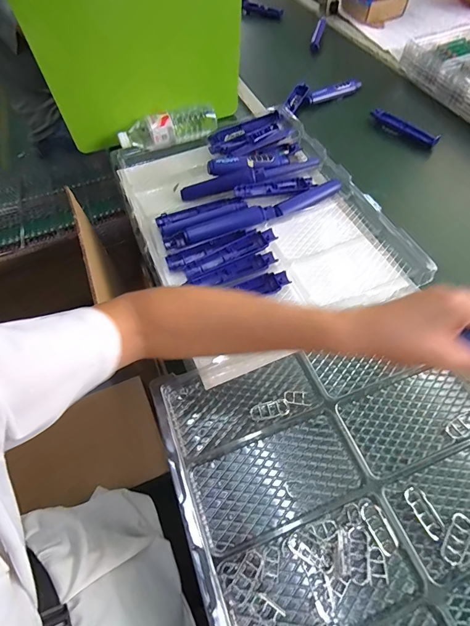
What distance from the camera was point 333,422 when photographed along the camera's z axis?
0.454 meters

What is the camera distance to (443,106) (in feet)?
2.815

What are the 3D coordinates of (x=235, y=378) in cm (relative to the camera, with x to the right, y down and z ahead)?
(0.1, 9.4, 49.7)

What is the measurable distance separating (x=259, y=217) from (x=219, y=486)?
44.5 centimetres

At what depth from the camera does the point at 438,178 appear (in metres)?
0.860

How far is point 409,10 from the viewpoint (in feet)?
3.848

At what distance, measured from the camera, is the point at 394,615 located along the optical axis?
346mm

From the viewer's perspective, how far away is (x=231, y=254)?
60.3cm

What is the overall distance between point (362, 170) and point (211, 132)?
420 millimetres

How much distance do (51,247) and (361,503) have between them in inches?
25.10

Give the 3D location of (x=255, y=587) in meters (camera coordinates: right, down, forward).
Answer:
(0.021, 0.290, 0.365)

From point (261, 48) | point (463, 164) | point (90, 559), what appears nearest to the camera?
point (90, 559)

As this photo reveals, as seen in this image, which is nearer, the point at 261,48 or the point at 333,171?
the point at 333,171

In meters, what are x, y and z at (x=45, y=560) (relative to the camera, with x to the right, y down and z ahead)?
(-0.210, 0.274, 0.382)

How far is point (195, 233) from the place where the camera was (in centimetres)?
61.9

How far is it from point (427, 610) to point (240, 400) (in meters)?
0.291

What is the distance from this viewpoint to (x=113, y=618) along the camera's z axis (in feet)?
1.164

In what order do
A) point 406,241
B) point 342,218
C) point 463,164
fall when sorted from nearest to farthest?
point 406,241
point 342,218
point 463,164

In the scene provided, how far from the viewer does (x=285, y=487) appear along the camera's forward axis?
1.368ft

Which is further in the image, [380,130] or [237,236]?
[380,130]

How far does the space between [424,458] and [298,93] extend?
0.899m

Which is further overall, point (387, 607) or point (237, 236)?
point (237, 236)

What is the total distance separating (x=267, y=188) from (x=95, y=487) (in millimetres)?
623
